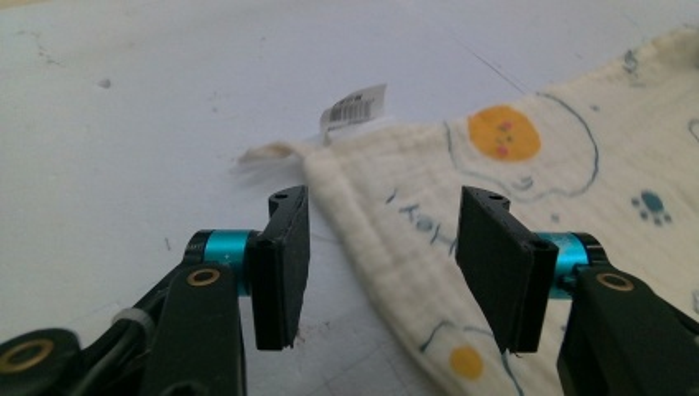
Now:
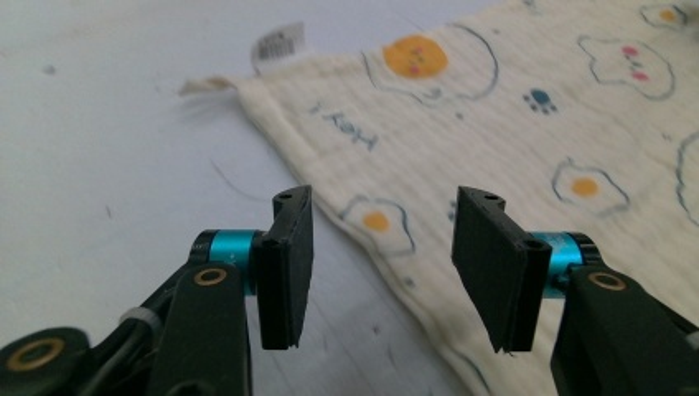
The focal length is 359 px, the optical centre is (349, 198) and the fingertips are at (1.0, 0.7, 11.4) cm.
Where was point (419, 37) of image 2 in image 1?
[507, 108]
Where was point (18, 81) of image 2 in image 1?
[76, 93]
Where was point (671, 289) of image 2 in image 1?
out of view
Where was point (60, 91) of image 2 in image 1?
[116, 106]
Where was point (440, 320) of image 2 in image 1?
out of view
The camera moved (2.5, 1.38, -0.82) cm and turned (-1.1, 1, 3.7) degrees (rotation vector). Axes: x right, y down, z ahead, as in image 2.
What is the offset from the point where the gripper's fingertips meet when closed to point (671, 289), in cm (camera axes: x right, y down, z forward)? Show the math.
Same point in image 1: out of view, so can't triangulate
Estimated depth ≈ 13.0 cm
Right of the camera = (x - centre x) × depth / focal length = (671 - 349) × 13.0 / 359 = 11.7 cm
Down from the camera = (y - centre y) × depth / focal length = (289 - 198) × 13.0 / 359 = 3.3 cm
Offset = (right, down, depth) - fingertips = (11.7, 3.3, 13.0) - (1.0, 0.7, 11.4) = (10.7, 2.6, 1.6) cm
Would the fingertips close on that exact spot? no
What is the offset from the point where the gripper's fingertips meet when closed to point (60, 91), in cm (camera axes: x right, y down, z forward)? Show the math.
Same point in image 1: (116, 106)
Lens distortion: small
Without the rotation = (116, 106) rotated by (1.1, -1, -3.7) degrees = (100, 113)
Shift in x = 100 - 60 = 40 px
Pixels from centre = 100 - 349 = -249 px
Depth = (focal length × move right - pixels from centre × move ahead) / shift = (359 × 2.5 - (-249) × (-0.82)) / 40 = (897.5 - 204.18) / 40 = 693.32 / 40 = 17.3 cm
Right of the camera ≈ -14.1 cm
Down from the camera ≈ -5.2 cm
Offset = (right, down, depth) - fingertips = (-14.1, -5.2, 17.3) - (1.0, 0.7, 11.4) = (-15.1, -5.9, 5.9) cm
Would the fingertips close on that exact spot? no
